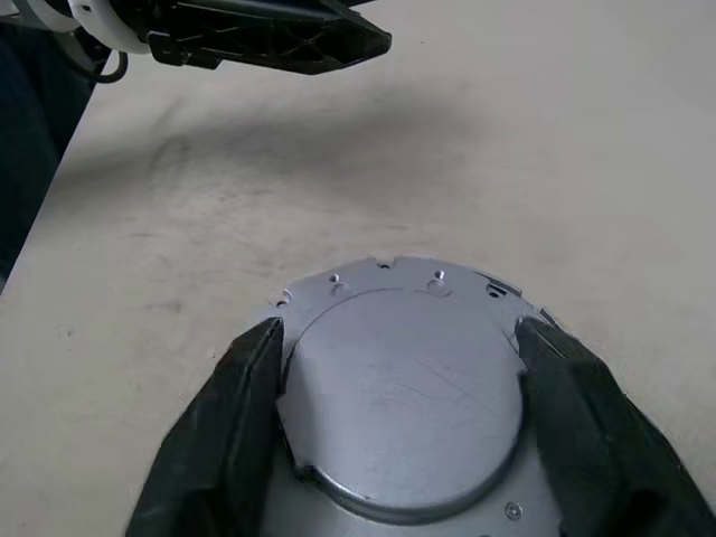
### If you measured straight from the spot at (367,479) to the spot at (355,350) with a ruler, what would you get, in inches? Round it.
A straight line from the spot at (367,479) to the spot at (355,350) would be 1 in long.

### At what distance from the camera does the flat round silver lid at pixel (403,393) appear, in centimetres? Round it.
The z-distance from the camera to the flat round silver lid at pixel (403,393) is 9 cm.

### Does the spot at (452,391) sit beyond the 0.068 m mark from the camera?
yes

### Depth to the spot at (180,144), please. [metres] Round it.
The distance between the lens and the spot at (180,144) is 0.26 m.

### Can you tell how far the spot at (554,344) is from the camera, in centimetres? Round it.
Measured from the camera, the spot at (554,344) is 9 cm away.

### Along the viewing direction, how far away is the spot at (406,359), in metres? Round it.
The camera sees the spot at (406,359) at a depth of 0.10 m.

